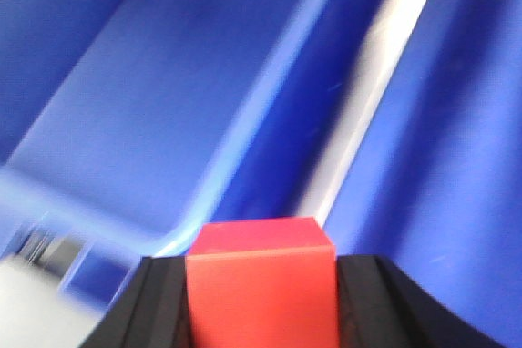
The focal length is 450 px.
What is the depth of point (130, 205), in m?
0.433
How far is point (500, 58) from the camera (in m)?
0.451
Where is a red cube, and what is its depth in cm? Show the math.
Pixel: (262, 275)
Edges: (190, 310), (336, 301)
Size in pixels = sqrt((336 - 190)**2 + (310 - 301)**2) = 146 px
Actual size ~ 3.3 cm
Depth = focal length * actual size / size in pixels = 450 * 3.3 / 146 = 10.2 cm
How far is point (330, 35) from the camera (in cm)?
35.9
